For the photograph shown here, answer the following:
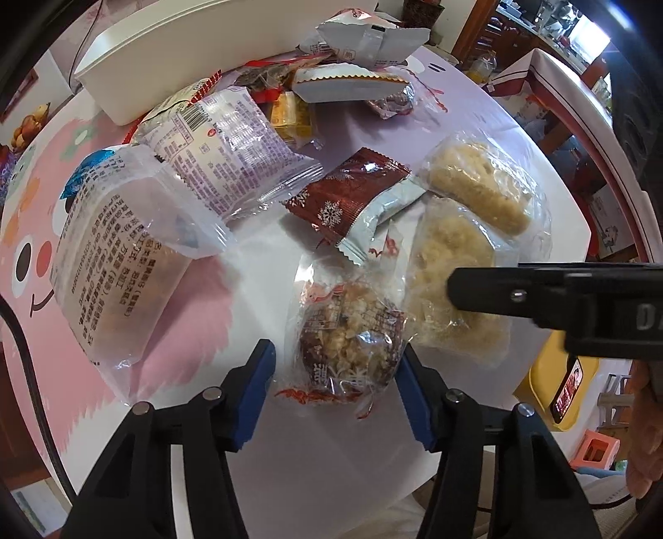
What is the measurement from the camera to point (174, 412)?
0.219 ft

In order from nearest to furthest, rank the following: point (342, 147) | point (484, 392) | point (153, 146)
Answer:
point (153, 146), point (484, 392), point (342, 147)

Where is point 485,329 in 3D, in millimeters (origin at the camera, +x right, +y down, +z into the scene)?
(73, 23, 103)

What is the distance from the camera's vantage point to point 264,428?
10.8 cm

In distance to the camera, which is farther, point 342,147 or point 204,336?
point 342,147

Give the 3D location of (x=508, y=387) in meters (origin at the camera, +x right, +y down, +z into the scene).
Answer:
(0.114, 0.068, 0.123)

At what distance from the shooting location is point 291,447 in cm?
10.7

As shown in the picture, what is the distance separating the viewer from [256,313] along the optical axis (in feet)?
0.396

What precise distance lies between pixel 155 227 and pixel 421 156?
164mm

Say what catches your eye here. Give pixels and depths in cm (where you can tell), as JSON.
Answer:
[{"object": "small clear-wrapped nut brittle", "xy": [348, 344]}, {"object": "red snowflake sachet", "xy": [344, 199], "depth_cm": 11.9}, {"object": "pale puffed-rice pack", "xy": [452, 265]}, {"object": "clear-wrapped cake", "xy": [112, 257]}, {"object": "white bin", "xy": [137, 71]}]

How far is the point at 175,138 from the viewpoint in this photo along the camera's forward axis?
9.1cm

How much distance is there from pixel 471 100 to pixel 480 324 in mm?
233

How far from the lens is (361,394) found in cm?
9.5

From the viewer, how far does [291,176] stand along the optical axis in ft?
0.449

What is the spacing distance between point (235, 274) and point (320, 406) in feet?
0.256

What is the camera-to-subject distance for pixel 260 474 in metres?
0.101

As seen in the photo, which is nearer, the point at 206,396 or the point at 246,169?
the point at 206,396

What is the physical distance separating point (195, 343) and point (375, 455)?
10.9cm
